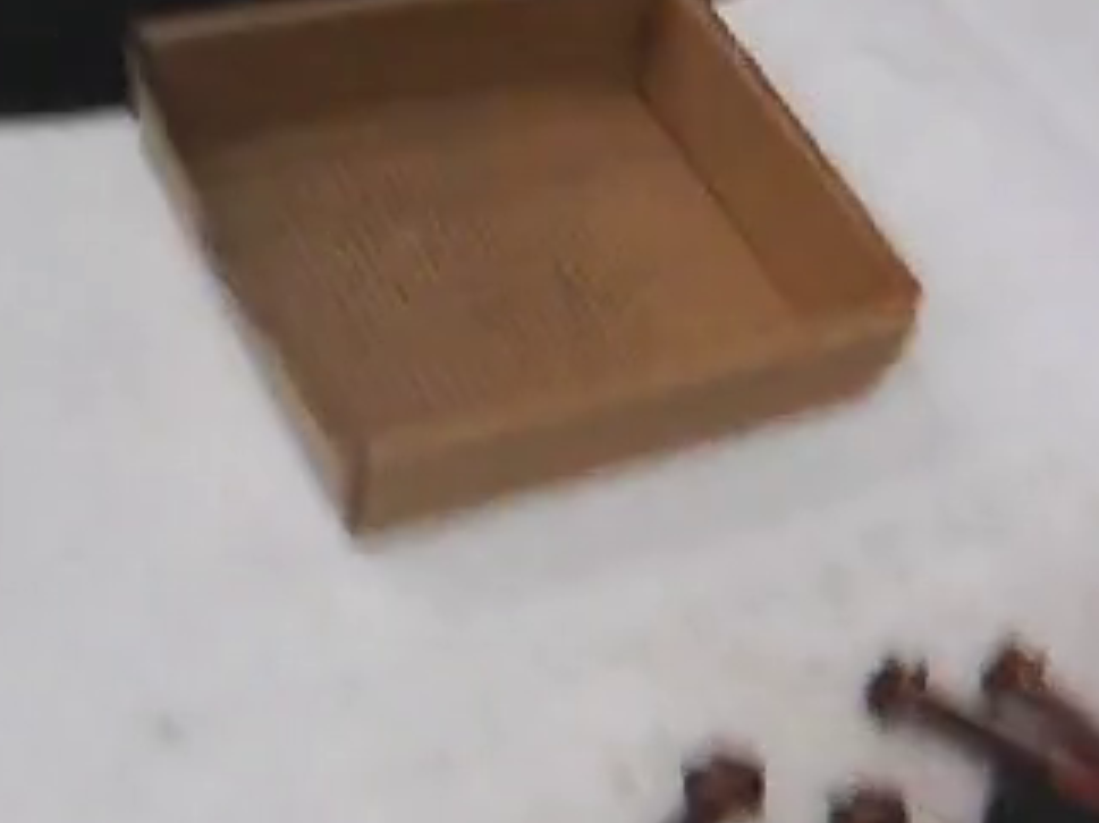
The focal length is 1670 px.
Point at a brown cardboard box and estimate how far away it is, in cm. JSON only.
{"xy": [529, 239], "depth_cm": 49.5}
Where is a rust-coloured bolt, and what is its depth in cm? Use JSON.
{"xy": [723, 787], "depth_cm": 38.0}
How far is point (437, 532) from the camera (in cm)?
41.6
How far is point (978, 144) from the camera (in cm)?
58.5
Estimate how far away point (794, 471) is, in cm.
46.1
